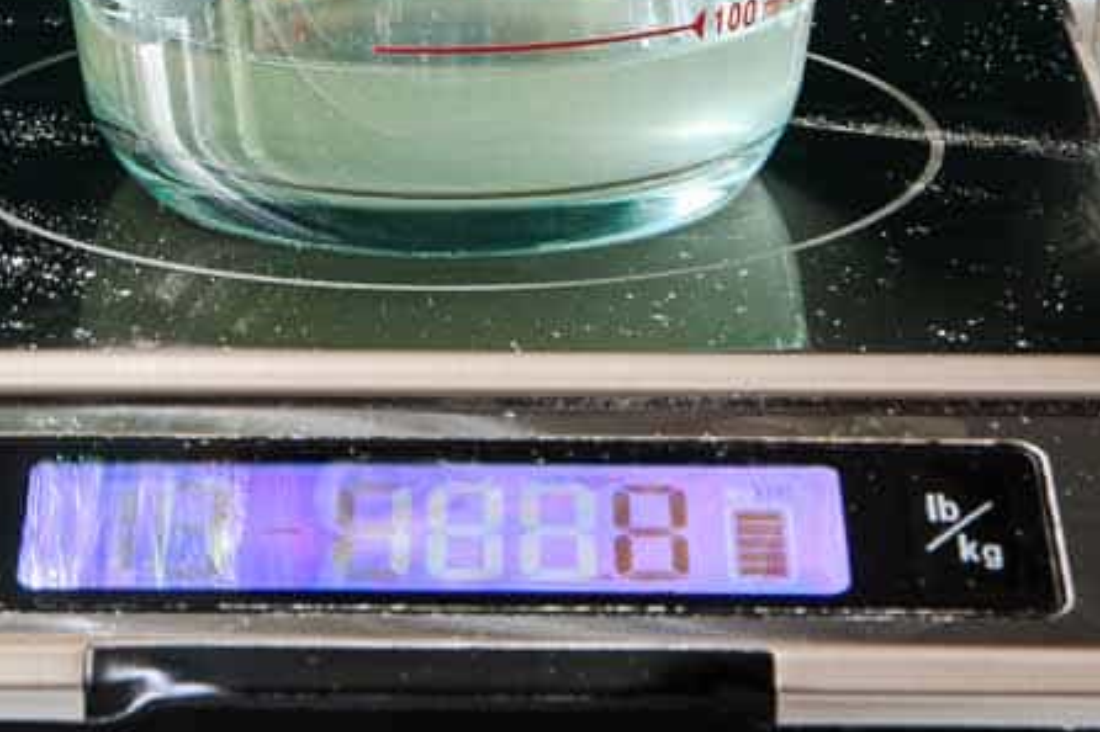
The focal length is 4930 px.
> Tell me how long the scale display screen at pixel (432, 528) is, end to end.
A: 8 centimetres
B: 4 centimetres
A
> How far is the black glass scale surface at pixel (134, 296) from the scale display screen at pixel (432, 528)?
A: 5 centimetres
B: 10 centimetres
A
